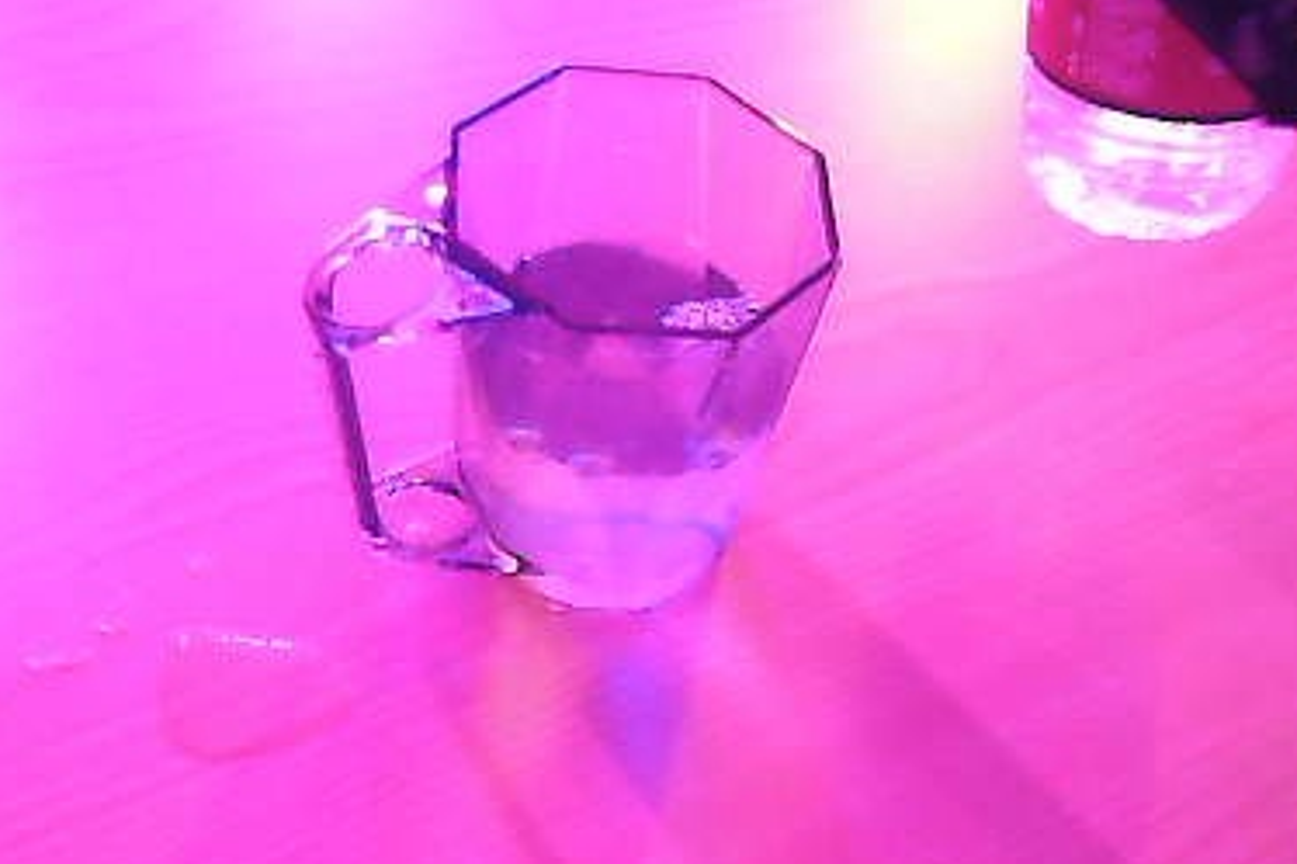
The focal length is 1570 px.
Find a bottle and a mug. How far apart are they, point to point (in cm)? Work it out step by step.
Bottle: pixel (1149, 147), depth ≈ 36.5 cm
Mug: pixel (563, 331), depth ≈ 29.2 cm
Offset across the image ≈ 14.1 cm
Depth offset = 36.5 - 29.2 = 7.3 cm
Distance = √(offset across the image² + depth offset²) = √(14.1² + 7.3²) = 15.9 cm
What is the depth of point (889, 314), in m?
0.454
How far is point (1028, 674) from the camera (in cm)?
38.8
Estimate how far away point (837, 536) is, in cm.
40.4
